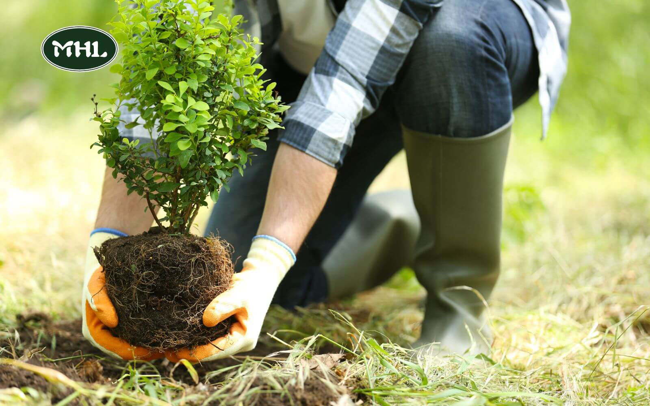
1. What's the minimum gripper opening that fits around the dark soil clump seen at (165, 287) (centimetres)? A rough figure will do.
21 centimetres
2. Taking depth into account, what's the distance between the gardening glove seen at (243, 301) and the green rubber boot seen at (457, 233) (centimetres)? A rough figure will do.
46 centimetres
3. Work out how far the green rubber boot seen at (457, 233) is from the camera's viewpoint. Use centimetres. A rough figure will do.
153 centimetres
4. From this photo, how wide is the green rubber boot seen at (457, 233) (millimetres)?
141 millimetres
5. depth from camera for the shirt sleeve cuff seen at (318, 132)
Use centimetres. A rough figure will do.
133 centimetres
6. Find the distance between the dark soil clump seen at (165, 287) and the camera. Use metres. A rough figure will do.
1.22 metres
